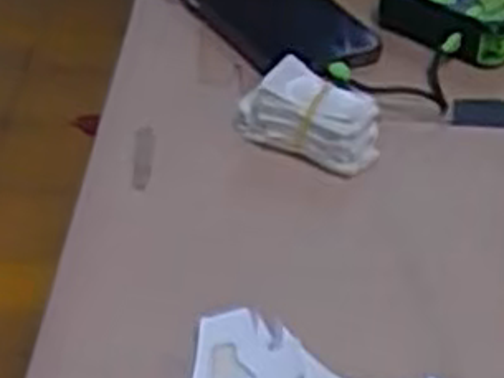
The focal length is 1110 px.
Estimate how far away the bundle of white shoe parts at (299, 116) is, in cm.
58.9
